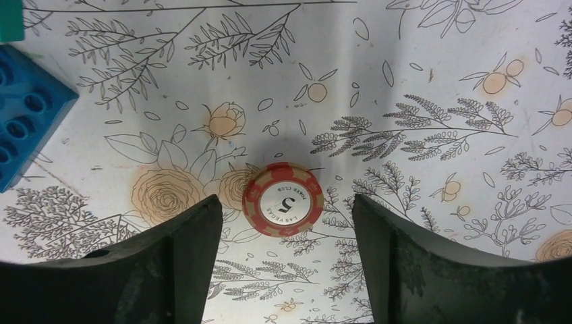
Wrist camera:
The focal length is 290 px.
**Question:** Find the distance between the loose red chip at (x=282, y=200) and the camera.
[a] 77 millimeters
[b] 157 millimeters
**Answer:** b

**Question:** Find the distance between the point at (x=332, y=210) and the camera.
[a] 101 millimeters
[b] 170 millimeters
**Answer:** b

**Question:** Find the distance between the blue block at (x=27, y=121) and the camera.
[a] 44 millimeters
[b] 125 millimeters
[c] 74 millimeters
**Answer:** b

